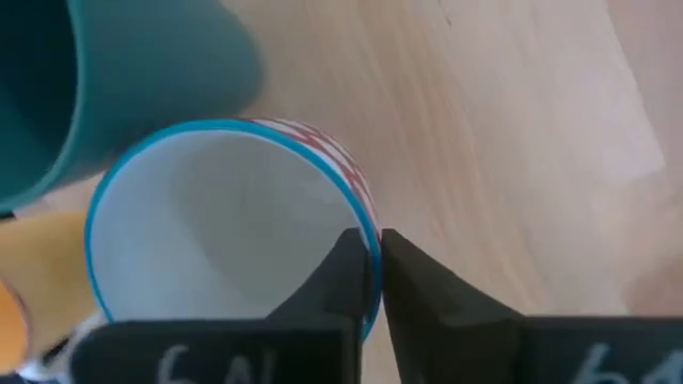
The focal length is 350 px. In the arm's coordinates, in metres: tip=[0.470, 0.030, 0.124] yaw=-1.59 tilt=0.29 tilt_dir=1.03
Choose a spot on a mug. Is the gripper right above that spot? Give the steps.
Mug: pixel (228, 201)
Going straight down, the gripper lands at: (405, 181)
Error right in the picture ≈ -0.061 m
Error up in the picture ≈ 0.009 m (as if seen from straight overhead; perspective puts the point's pixel below the landing spot)
Picture right, in the arm's axes = (cos(yaw), sin(yaw)) = (cos(-1.59), sin(-1.59)) = (-0.019, -1.000)
Picture up, in the arm's axes = (-sin(yaw), cos(yaw)) = (1.000, -0.019)
Move = error right * picture right + error up * picture up = -0.061 * (-0.019, -1.000) + 0.009 * (1.000, -0.019) = (0.010, 0.061) m
Goal = tip + move = (0.470, 0.030) + (0.010, 0.061) = (0.480, 0.091) m
Distance to move = sqrt(0.010^2 + 0.061^2) = 0.062 m
Lined up (within 0.02 m)? 0.062 >= 0.02, so no
